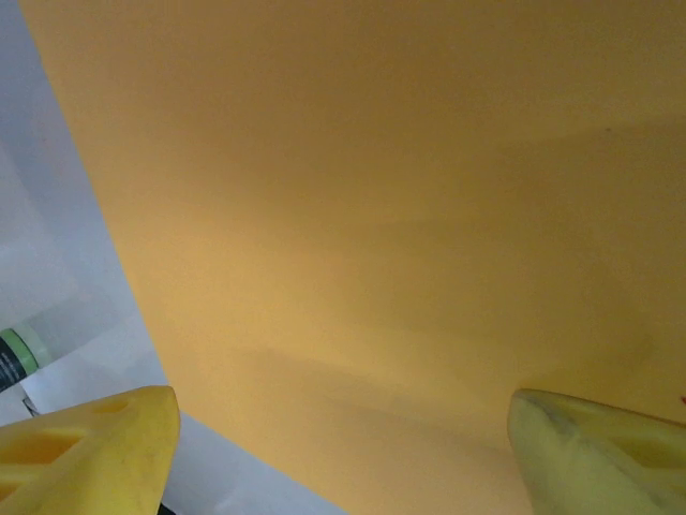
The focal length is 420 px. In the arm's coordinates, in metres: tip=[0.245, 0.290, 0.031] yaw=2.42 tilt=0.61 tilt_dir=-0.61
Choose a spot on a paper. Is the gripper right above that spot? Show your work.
Paper: at (375, 216)
Spot straight below the gripper: (390, 356)
Offset right in the picture ~ -0.007 m
Offset up in the picture ~ 0.038 m
Picture right, in the arm's axes = (cos(yaw), sin(yaw)) = (cos(2.42), sin(2.42)) = (-0.751, 0.661)
Picture up, in the arm's axes = (-sin(yaw), cos(yaw)) = (-0.661, -0.751)
Move = offset right * picture right + offset up * picture up = -0.007 * (-0.751, 0.661) + 0.038 * (-0.661, -0.751) = (-0.020, -0.033) m
Target = tip + move = (0.245, 0.290) + (-0.020, -0.033) = (0.225, 0.257) m
Distance to move = sqrt((-0.020)**2 + (-0.033)**2) = 0.039 m
Lined up (within 0.02 m)? 0.039 >= 0.02, so no
